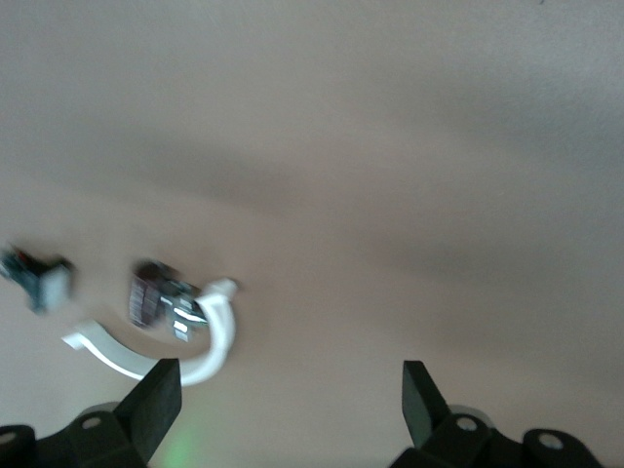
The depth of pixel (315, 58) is 253 mm.
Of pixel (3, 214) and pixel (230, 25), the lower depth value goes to pixel (230, 25).
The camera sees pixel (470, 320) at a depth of 339 mm.
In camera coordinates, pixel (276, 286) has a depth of 347 mm.
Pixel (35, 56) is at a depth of 275 mm.
